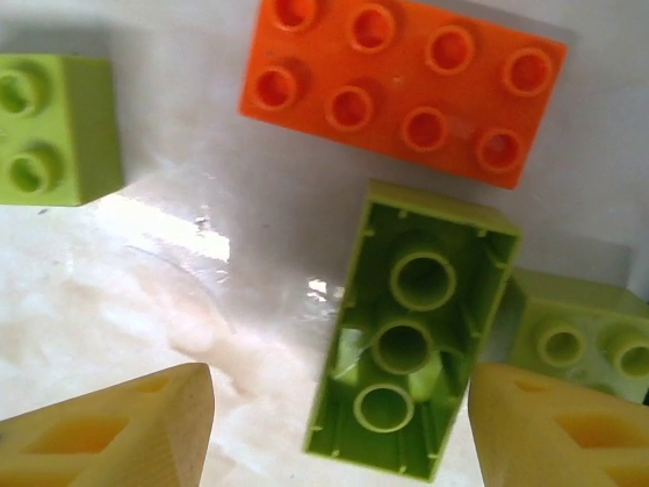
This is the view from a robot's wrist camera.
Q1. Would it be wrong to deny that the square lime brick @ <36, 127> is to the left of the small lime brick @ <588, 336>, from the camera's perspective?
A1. Yes

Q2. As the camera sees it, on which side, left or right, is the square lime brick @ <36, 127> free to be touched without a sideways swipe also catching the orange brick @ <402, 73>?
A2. Left

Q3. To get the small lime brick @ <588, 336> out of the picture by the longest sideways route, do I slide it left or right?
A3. Left

